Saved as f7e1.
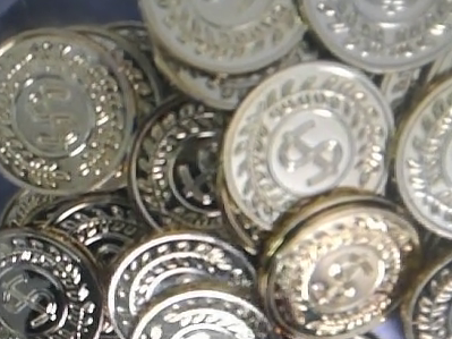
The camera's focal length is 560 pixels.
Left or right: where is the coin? Right.
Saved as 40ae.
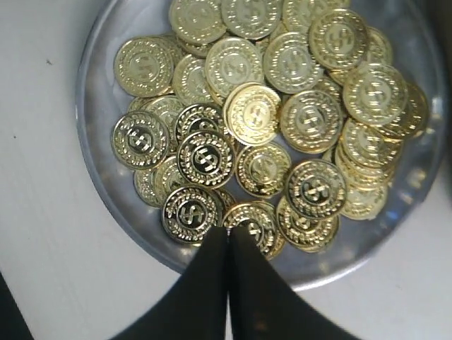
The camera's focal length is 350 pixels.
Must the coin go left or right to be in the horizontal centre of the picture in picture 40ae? Right.
